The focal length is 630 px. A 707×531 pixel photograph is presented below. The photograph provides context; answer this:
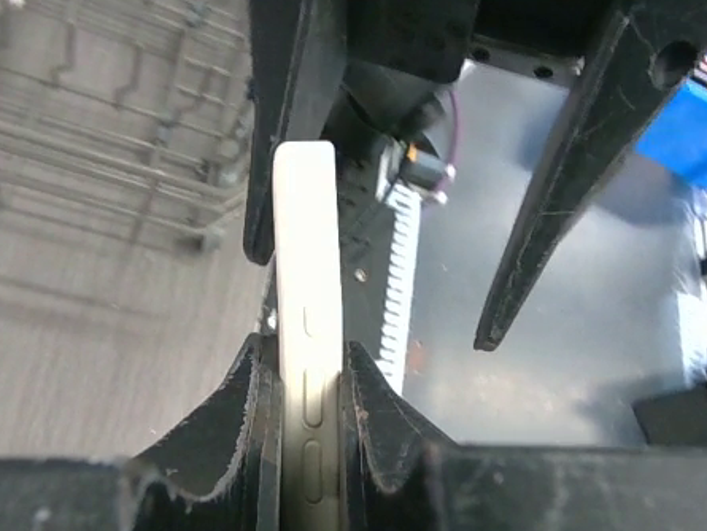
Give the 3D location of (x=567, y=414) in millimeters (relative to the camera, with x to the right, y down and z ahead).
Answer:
(199, 138, 587)

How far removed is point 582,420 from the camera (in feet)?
1.939

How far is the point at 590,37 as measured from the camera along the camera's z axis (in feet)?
0.570

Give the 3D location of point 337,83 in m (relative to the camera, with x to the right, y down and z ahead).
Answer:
(-0.005, -0.056, 0.192)

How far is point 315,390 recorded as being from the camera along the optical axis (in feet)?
0.373

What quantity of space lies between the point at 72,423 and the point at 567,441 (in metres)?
0.424

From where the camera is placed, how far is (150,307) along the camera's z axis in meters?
0.449

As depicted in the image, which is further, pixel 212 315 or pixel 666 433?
pixel 666 433

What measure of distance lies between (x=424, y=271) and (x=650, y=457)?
535mm

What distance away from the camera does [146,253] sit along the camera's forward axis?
46.1cm

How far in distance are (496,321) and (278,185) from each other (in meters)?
0.073

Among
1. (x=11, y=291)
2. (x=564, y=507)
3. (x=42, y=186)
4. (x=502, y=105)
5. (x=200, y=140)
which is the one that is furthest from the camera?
(x=502, y=105)

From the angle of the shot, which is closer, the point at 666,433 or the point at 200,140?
the point at 200,140

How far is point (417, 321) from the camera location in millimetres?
546

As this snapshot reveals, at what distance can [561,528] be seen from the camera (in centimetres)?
3.2

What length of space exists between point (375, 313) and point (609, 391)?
26.1 cm

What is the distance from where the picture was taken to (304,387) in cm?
11.4
